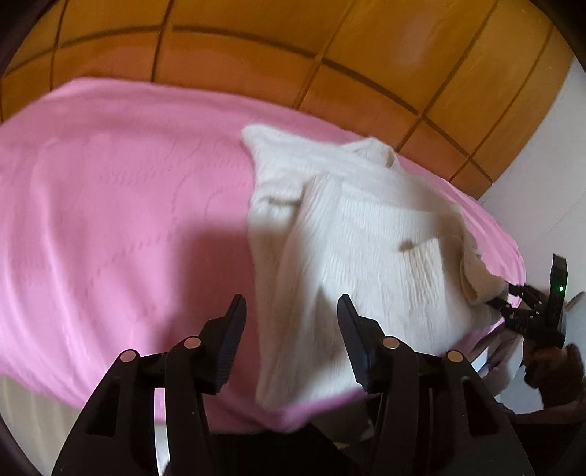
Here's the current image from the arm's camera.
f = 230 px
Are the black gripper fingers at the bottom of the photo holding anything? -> No, the fingers at the bottom look open with nothing gripped between them.
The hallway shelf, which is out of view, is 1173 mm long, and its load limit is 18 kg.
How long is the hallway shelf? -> The hallway shelf is 1173 mm long.
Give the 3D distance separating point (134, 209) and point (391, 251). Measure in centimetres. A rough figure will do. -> 24 centimeters.
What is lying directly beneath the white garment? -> A pink cloth
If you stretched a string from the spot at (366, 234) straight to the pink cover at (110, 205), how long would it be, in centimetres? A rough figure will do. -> 23 centimeters.
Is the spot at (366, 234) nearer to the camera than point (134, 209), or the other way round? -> Point (134, 209).
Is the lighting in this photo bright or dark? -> Bright
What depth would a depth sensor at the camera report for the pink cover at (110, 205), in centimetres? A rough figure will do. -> 14 centimeters.
